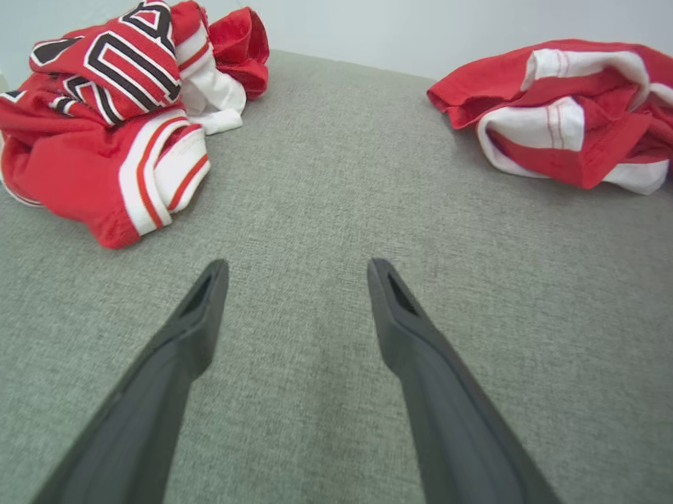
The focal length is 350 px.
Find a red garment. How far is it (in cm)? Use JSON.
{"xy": [237, 33], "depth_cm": 25.2}
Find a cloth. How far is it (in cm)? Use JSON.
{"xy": [594, 112], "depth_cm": 17.9}
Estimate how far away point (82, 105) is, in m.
0.18
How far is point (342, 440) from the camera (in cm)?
12.7
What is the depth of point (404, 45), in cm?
50.7
